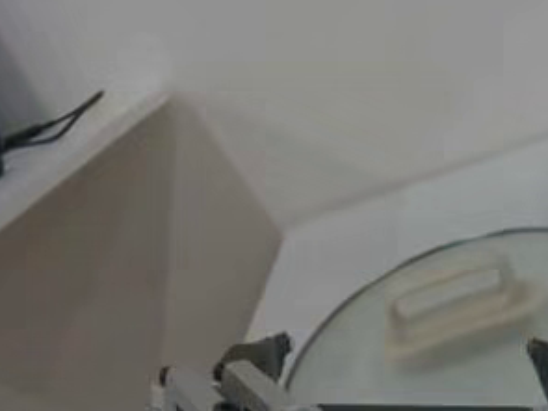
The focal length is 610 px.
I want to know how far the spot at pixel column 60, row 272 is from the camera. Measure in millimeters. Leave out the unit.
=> 818
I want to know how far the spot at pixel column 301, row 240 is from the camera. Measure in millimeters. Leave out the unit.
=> 664
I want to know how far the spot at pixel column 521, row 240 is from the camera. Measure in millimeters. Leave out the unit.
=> 469
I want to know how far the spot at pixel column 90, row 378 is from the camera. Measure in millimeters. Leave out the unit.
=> 880
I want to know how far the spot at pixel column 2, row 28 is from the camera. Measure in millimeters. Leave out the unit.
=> 712
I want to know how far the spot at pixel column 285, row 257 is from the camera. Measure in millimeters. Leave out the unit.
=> 644
